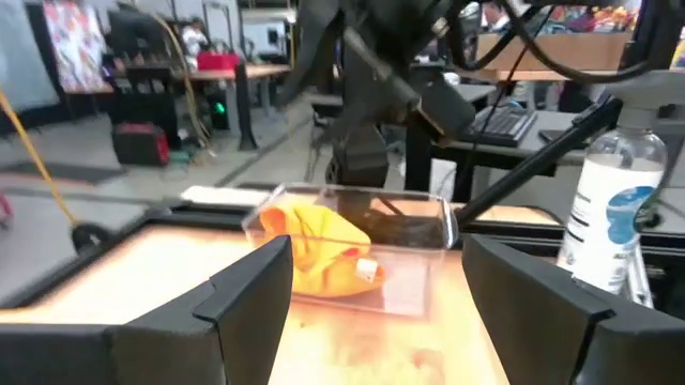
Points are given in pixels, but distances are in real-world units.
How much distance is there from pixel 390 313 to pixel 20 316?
0.437 meters

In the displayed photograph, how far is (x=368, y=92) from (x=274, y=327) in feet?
0.668

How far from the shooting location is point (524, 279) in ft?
0.245

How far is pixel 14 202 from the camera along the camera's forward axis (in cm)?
280.7

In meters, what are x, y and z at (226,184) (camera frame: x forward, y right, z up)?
(3.167, -1.088, 0.104)

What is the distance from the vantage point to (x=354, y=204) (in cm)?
53.5

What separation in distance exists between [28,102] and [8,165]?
1315mm

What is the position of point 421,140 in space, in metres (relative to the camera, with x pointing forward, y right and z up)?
(0.928, 0.202, 0.148)

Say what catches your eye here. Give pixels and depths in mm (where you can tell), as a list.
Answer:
- clear basket (353,241)
- orange towel (316,251): 405 mm

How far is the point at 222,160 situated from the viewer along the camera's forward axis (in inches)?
150.53

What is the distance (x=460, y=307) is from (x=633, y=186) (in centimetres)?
23.0

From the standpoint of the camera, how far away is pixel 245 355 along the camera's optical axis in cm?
7.0

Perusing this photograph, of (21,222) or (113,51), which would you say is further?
(113,51)

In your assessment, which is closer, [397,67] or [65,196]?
[397,67]

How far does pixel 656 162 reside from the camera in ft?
1.201

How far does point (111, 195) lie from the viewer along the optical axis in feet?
9.678

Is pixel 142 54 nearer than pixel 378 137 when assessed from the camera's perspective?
No

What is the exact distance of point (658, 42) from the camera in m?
0.396
